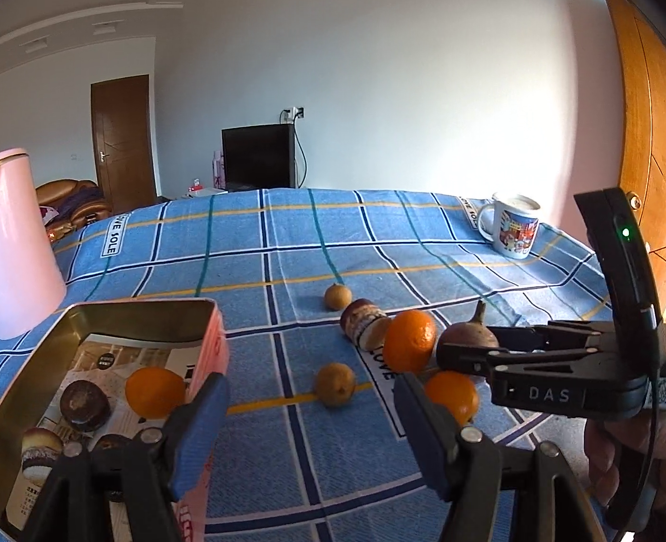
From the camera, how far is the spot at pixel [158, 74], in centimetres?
Around 279.6 cm
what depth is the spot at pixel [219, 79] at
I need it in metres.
Around 1.992 m
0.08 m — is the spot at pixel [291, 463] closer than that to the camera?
Nope
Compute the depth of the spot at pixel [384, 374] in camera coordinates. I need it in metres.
Around 0.202 m
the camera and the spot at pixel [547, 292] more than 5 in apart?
Yep
